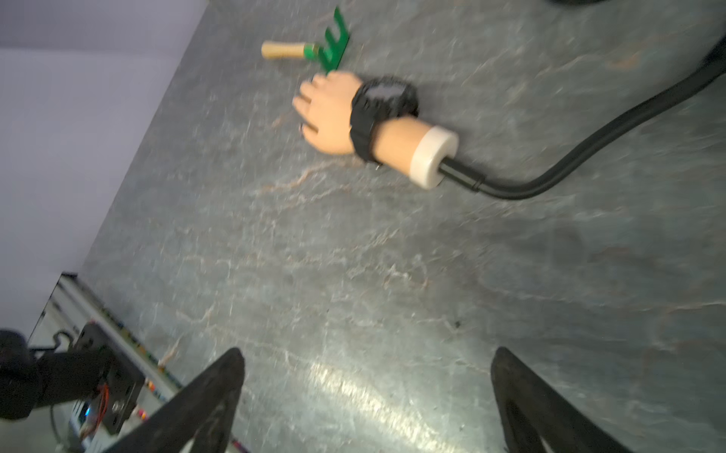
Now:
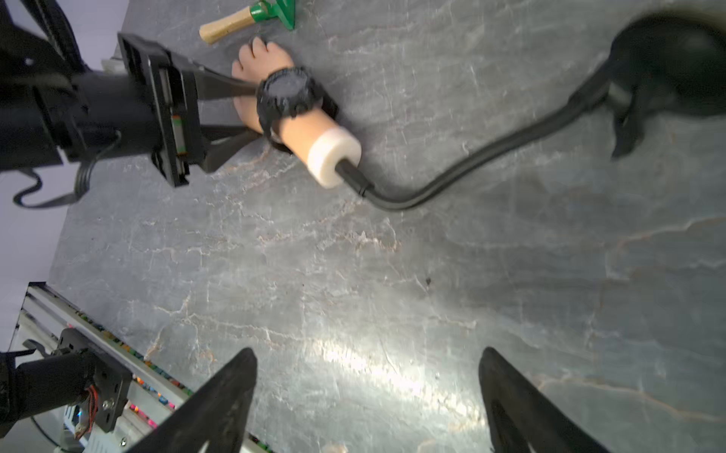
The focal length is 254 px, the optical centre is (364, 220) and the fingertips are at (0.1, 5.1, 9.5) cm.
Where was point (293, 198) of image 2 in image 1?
[326, 224]
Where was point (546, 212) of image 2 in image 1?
[586, 269]
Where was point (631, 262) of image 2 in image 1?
[678, 332]
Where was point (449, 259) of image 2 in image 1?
[480, 304]
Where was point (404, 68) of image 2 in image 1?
[444, 115]
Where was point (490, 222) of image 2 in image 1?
[526, 271]
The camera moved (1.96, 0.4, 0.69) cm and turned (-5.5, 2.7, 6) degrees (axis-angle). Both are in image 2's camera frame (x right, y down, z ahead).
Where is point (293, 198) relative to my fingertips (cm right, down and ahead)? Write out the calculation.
Match in image 1: (326, 224)
Lens distortion: small
Corrected for the turn = (326, 224) rotated by (5.5, -2.7, -6) degrees = (313, 204)
Disparity in x = 313 - 293 = 20 px
Pixels from centre = 313 - 364 = -51 px
Depth = (focal length · move right - pixels from centre · move ahead) / disparity = (254 · 1.96 - (-51) · 0.69) / 20 = (497.84 - (-35.19)) / 20 = 533.03 / 20 = 26.7 cm
Right of the camera ≈ -7.5 cm
Down from the camera ≈ -2.1 cm
Offset = (right, down, depth) - fingertips = (-7.5, -2.1, 26.7) - (0.1, 5.1, 9.5) = (-7.6, -7.2, 17.2) cm
Between the fingers? no
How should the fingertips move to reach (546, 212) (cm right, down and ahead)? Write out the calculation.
Match in image 1: (586, 269)
Lens distortion: small
Corrected for the turn = (586, 269) rotated by (5.5, -2.7, -6) degrees = (566, 221)
Disparity in x = 566 - 546 = 20 px
Pixels from centre = 566 - 364 = 202 px
Depth = (focal length · move right - pixels from centre · move ahead) / disparity = (254 · 1.96 - 202 · 0.69) / 20 = (497.84 - 139.38) / 20 = 358.46 / 20 = 17.9 cm
Right of the camera = (x - centre x) · depth / focal length = (546 - 364) · 17.9 / 254 = 12.8 cm
Down from the camera = (y - centre y) · depth / focal length = (212 - 220) · 17.9 / 254 = -0.6 cm
Offset = (right, down, depth) - fingertips = (12.8, -0.6, 17.9) - (0.1, 5.1, 9.5) = (12.7, -5.7, 8.4) cm
Between the fingers? no
